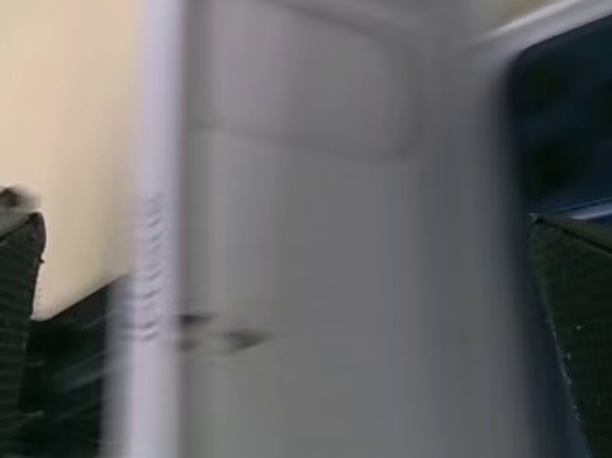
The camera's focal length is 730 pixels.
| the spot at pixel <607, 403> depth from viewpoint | 8.8 centimeters |
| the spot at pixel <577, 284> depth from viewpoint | 9.5 centimeters |
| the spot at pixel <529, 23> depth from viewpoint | 15.7 centimeters |
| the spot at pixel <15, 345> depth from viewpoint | 8.8 centimeters |
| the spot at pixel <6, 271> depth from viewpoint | 8.3 centimeters |
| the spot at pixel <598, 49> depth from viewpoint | 15.4 centimeters |
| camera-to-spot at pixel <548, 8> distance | 15.6 centimeters |
